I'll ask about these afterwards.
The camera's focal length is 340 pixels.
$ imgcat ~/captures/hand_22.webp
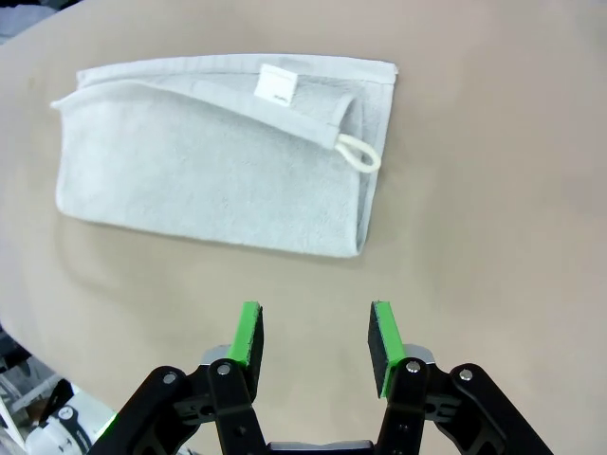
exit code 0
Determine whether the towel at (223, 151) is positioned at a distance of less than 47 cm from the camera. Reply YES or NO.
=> YES
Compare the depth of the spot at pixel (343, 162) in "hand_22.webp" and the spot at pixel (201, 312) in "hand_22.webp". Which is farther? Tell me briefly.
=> The spot at pixel (201, 312) in "hand_22.webp" is farther.
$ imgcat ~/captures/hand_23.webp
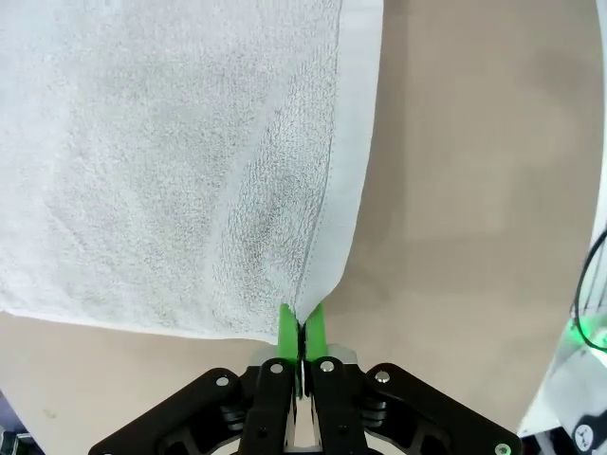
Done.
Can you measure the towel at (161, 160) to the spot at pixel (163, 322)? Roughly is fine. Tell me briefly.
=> Best guess: 11 cm.
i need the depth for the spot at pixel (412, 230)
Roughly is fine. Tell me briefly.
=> Depth: 18 cm.
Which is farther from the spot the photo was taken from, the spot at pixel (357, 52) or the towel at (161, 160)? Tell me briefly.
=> Looks like the towel at (161, 160).
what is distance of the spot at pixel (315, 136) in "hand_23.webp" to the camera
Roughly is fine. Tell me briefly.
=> Approximately 16 cm.
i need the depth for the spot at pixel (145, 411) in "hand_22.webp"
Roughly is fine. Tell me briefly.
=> 8 cm from the camera.
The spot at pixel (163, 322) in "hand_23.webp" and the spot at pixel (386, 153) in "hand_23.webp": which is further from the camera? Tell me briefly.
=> The spot at pixel (163, 322) in "hand_23.webp", by depth.
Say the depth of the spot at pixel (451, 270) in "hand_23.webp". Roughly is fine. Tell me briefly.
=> Roughly 18 cm.
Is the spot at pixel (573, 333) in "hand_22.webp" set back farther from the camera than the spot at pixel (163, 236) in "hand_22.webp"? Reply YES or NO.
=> NO
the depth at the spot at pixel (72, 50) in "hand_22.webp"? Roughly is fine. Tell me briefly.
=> It's roughly 32 cm from the lens.
